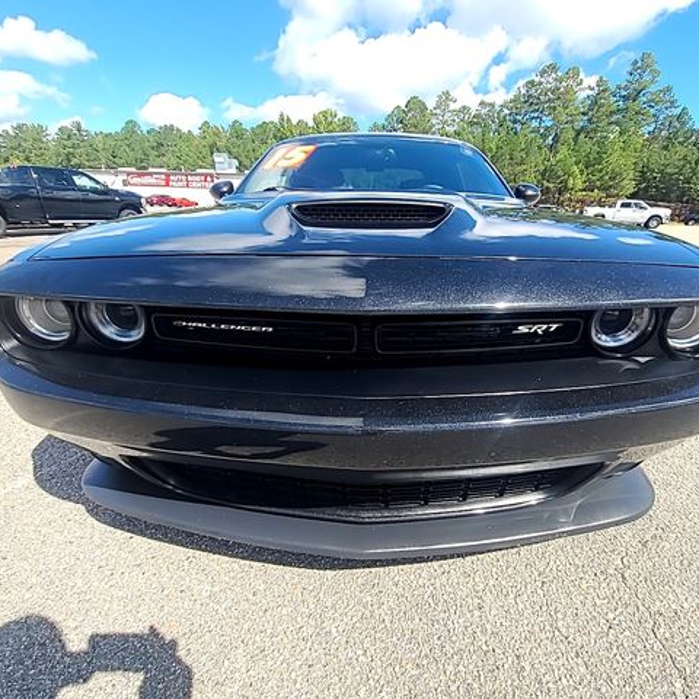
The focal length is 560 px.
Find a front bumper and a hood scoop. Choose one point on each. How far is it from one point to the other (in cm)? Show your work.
Front bumper: pixel (373, 457), depth ≈ 135.3 cm
Hood scoop: pixel (370, 214), depth ≈ 164.4 cm
Gap in the image plane ≈ 66.3 cm
Depth gap = 164.4 - 135.3 = 29.1 cm
Straight-line distance = √(gap in the image plane² + depth gap²) = √(66.3² + 29.1²) = 72.4 cm
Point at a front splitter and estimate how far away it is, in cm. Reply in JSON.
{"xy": [379, 538], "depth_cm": 152.0}
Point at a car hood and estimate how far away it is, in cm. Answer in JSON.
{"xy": [347, 239], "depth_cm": 141.0}
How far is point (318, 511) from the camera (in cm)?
157.8
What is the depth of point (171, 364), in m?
1.458
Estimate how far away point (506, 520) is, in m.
1.565
